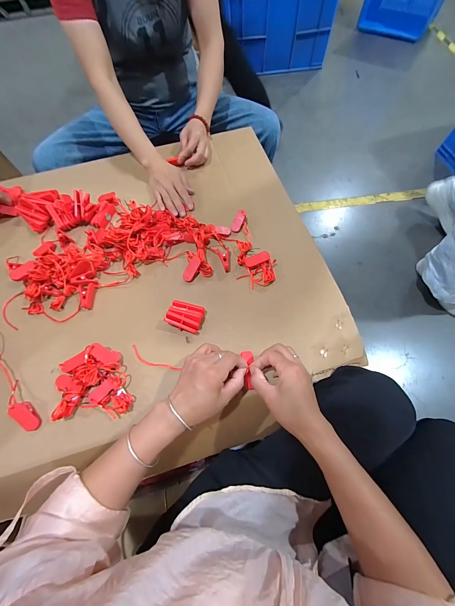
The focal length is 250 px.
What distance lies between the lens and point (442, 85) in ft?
4.458

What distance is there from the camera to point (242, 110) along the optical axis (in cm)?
69.7

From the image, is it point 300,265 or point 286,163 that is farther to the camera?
point 286,163

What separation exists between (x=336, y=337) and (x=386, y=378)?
94mm

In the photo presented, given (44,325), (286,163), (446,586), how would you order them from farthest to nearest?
(286,163) > (44,325) > (446,586)

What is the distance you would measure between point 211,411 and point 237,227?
359 millimetres

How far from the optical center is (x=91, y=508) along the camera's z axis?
0.293 meters

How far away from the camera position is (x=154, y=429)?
0.322 metres

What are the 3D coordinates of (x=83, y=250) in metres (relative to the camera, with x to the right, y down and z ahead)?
(-0.296, -0.108, 0.518)

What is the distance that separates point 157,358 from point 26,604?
0.273 meters

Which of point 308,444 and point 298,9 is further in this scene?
point 298,9

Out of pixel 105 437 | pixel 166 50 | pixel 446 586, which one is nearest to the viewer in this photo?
pixel 446 586

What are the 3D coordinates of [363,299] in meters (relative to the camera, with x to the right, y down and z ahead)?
(0.474, -0.012, 0.876)

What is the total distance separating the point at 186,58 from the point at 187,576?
110.5cm

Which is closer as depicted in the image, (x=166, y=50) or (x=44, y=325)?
(x=44, y=325)

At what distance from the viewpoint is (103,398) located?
0.386 metres

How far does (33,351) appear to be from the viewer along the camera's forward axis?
438 mm

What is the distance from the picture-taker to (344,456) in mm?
303

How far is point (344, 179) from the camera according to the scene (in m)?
1.152

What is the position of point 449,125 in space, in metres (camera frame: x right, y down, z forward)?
(1.031, -0.825, 1.166)

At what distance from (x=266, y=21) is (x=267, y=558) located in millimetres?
2104

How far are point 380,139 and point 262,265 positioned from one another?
1313 millimetres

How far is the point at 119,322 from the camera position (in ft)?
1.508
